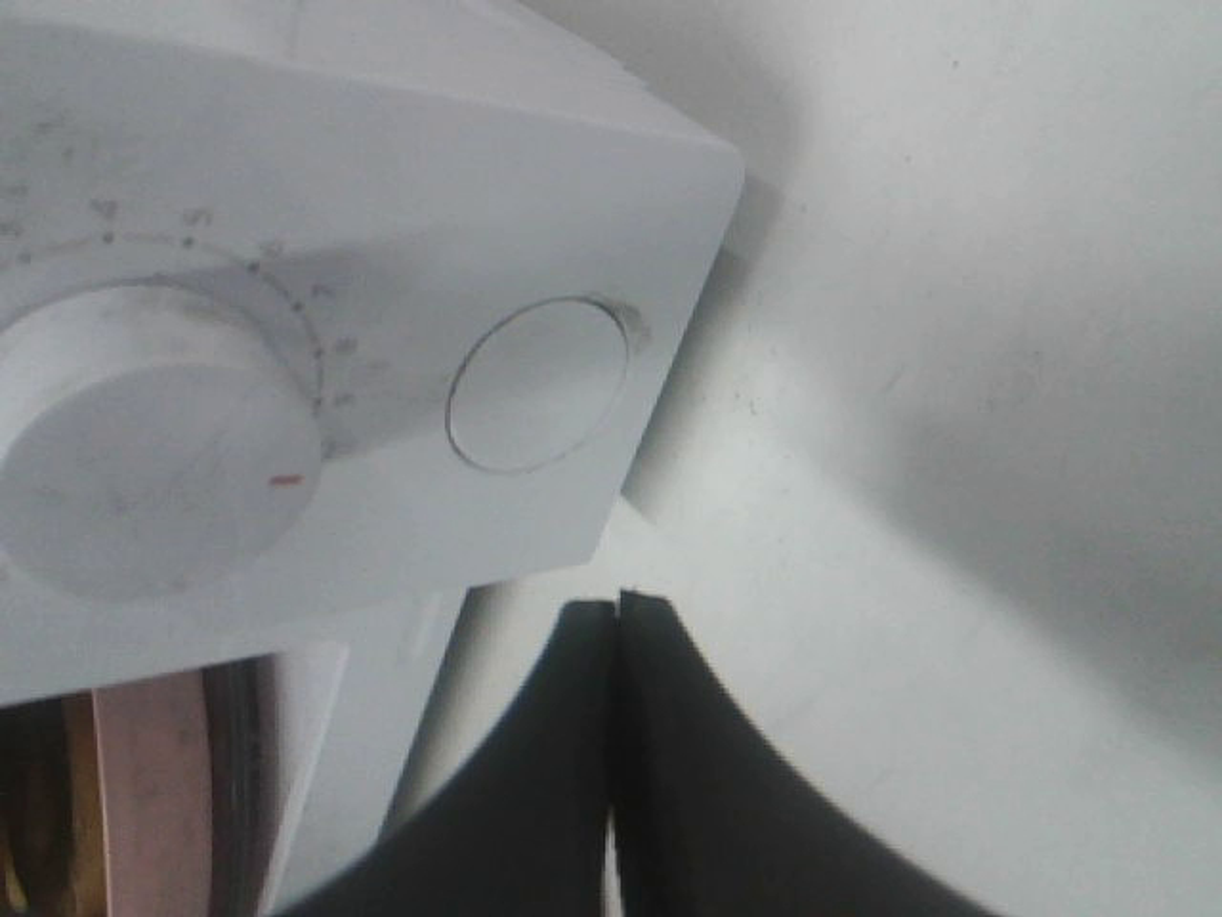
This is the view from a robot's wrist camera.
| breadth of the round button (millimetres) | 35 |
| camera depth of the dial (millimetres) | 112 |
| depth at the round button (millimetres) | 163 |
